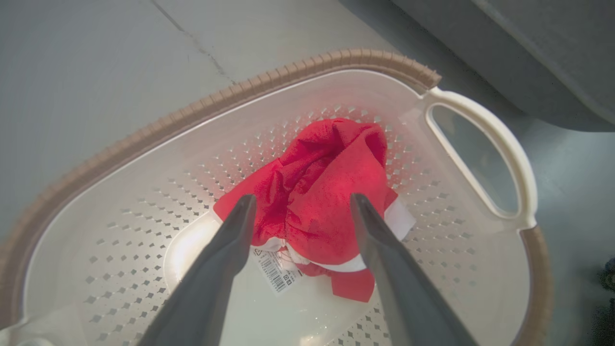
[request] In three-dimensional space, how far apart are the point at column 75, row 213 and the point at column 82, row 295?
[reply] 6 cm
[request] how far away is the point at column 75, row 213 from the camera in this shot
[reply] 16 cm
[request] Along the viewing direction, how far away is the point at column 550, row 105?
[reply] 27 cm
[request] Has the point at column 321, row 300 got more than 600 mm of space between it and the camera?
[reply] no
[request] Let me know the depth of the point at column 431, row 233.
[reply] 20 cm
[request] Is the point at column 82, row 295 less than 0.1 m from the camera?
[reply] no
